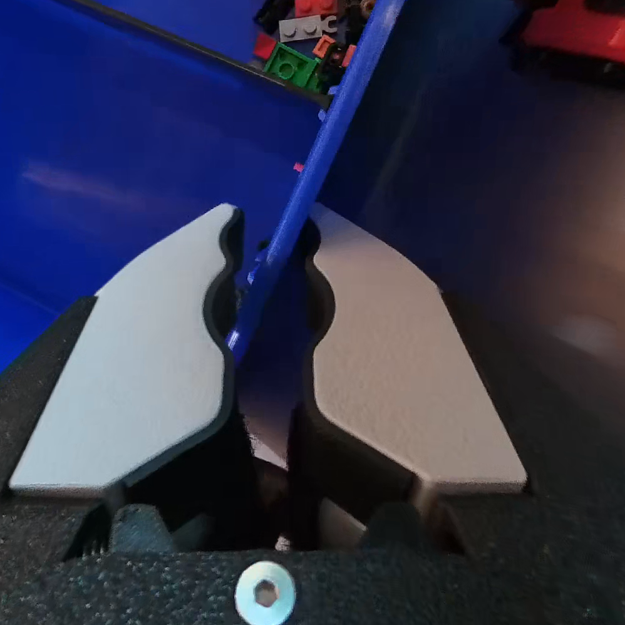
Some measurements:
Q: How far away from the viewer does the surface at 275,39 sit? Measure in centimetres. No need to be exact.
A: 18
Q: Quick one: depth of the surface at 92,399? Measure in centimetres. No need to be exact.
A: 7
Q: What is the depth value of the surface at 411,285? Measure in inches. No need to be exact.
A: 4
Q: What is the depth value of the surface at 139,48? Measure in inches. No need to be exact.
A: 7
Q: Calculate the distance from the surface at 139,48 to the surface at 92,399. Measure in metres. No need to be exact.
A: 0.17
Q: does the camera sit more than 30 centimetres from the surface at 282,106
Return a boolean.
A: False
